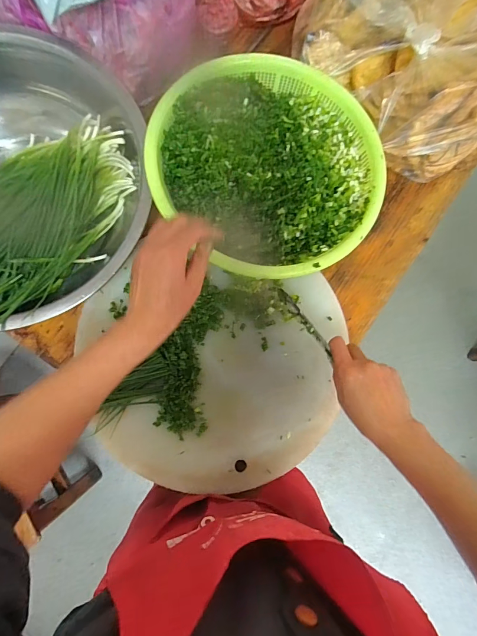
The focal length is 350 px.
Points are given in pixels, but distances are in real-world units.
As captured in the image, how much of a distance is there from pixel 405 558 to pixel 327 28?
1605 mm

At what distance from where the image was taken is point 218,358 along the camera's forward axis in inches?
21.15

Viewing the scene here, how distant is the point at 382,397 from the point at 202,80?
494 mm

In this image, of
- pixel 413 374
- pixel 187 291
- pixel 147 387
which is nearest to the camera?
pixel 187 291

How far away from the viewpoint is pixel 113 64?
496mm

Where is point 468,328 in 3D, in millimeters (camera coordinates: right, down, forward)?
(979, 49, 1463)

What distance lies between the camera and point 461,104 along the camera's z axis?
484 mm

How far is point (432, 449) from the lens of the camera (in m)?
0.343

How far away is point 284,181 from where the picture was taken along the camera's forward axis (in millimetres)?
479

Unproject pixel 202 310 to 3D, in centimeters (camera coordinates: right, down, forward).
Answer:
(-5.5, -1.0, 54.0)

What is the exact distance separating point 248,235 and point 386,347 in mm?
1287

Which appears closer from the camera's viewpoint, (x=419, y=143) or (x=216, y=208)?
(x=216, y=208)

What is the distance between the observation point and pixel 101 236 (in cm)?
54.8

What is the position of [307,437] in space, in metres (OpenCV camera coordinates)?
(0.106, 0.183, 0.518)

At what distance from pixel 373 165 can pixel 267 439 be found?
43.1 centimetres

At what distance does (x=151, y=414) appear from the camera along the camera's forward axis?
51.6 cm

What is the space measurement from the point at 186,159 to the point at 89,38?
0.210m

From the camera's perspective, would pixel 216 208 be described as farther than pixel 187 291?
Yes

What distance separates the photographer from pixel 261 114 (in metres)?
0.488

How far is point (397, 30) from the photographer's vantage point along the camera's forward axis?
1.613ft

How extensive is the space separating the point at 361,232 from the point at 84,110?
44.5cm

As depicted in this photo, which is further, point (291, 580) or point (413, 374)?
point (413, 374)

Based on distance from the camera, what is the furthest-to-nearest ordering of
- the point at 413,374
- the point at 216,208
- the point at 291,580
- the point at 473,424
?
the point at 413,374
the point at 473,424
the point at 216,208
the point at 291,580
